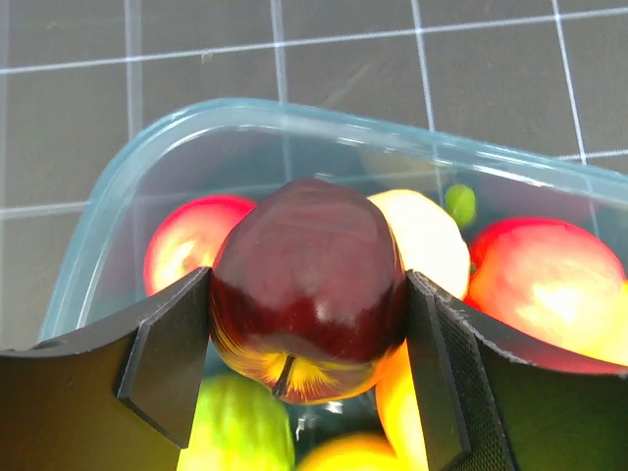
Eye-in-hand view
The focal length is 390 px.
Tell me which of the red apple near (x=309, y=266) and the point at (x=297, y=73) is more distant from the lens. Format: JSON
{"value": "point at (x=297, y=73)"}
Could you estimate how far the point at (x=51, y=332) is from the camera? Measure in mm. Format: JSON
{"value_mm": 181}
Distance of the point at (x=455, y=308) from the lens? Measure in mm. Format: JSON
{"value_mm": 102}
